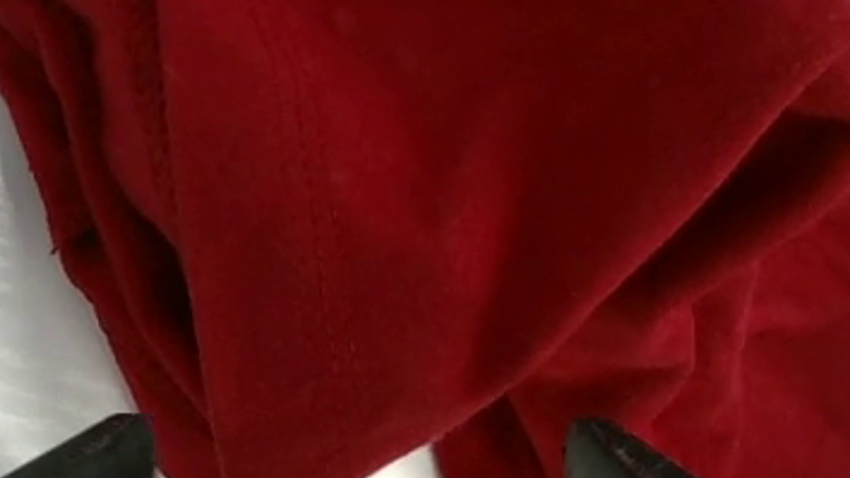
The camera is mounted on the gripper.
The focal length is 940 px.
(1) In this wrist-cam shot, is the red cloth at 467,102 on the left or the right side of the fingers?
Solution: right
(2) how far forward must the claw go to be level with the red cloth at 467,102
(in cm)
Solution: 4.2
